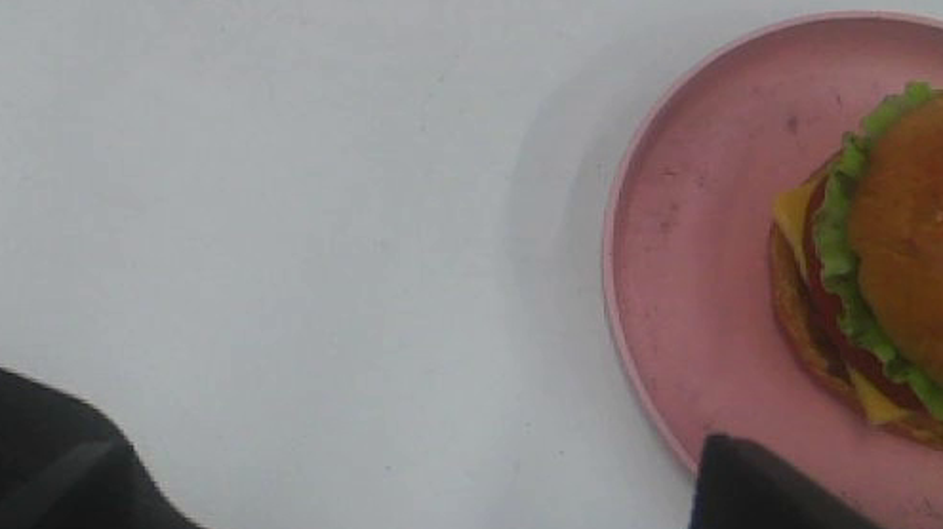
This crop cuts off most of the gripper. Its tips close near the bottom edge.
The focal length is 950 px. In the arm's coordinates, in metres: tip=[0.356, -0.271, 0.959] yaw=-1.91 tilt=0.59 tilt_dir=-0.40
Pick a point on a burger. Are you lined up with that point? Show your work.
Burger: at (919, 271)
Spot straight below the gripper: (371, 491)
Error right in the picture ≈ 0.153 m
Error up in the picture ≈ 0.062 m
Picture right, in the arm's axes = (cos(yaw), sin(yaw)) = (cos(-1.91), sin(-1.91)) = (-0.333, -0.943)
Picture up, in the arm's axes = (-sin(yaw), cos(yaw)) = (0.943, -0.333)
Move = error right × picture right + error up × picture up = 0.153 × (-0.333, -0.943) + 0.062 × (0.943, -0.333) = (0.008, -0.165) m
Goal = tip + move = (0.356, -0.271) + (0.008, -0.165) = (0.364, -0.436) m
Distance to move = √(0.008² + (-0.165)²) = 0.165 m
Lined up (within 0.02 m)? 0.165 ≥ 0.02, so no
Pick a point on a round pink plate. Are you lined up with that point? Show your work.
Round pink plate: at (700, 301)
Spot straight below the gripper: (371, 491)
Error right in the picture ≈ 0.121 m
Error up in the picture ≈ 0.069 m
Picture right, in the arm's axes = (cos(yaw), sin(yaw)) = (cos(-1.91), sin(-1.91)) = (-0.333, -0.943)
Picture up, in the arm's axes = (-sin(yaw), cos(yaw)) = (0.943, -0.333)
Move = error right × picture right + error up × picture up = 0.121 × (-0.333, -0.943) + 0.069 × (0.943, -0.333) = (0.025, -0.137) m
Goal = tip + move = (0.356, -0.271) + (0.025, -0.137) = (0.381, -0.408) m
Distance to move = √(0.025² + (-0.137)²) = 0.139 m
Lined up (within 0.02 m)? 0.139 ≥ 0.02, so no
